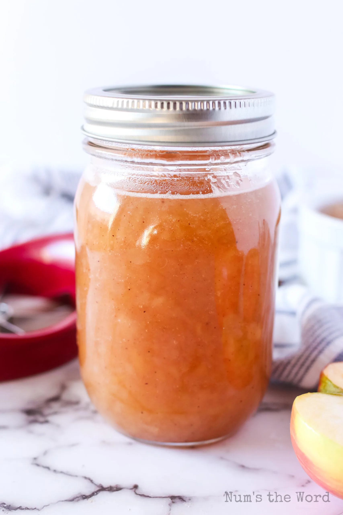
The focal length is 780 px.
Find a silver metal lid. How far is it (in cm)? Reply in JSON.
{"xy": [179, 116], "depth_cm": 27.6}
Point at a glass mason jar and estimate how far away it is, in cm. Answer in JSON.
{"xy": [178, 258], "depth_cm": 28.8}
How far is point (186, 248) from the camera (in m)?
0.287
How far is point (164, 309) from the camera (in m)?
0.295
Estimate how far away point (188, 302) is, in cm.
29.3
